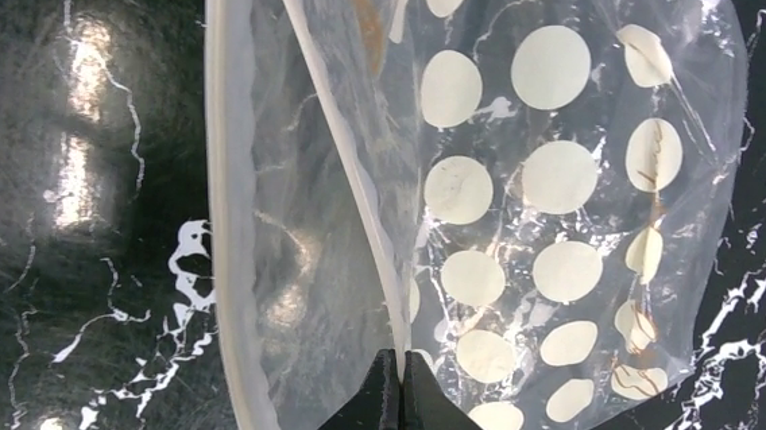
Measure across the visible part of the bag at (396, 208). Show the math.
Actual size ≈ 25.9 cm
Edge pixels: (212, 208), (727, 208)
Apparent size = 727 - 212 = 515 px
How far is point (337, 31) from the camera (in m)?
0.207
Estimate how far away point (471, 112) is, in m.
0.227
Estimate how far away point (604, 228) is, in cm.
25.4
